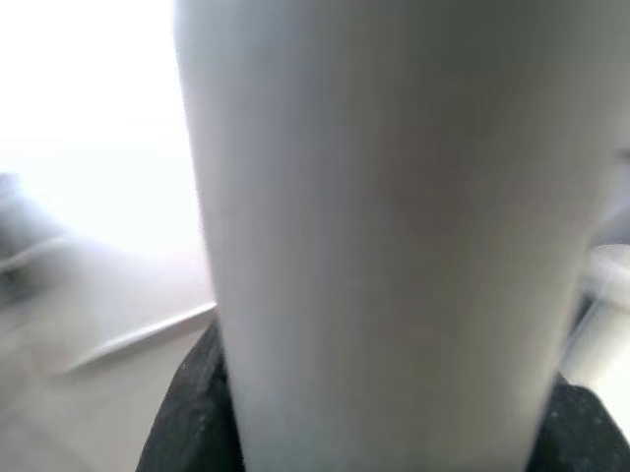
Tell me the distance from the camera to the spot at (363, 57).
3.9 cm

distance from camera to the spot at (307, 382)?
5.5 cm

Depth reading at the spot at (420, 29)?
3.6 cm

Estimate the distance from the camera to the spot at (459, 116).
4.0 cm

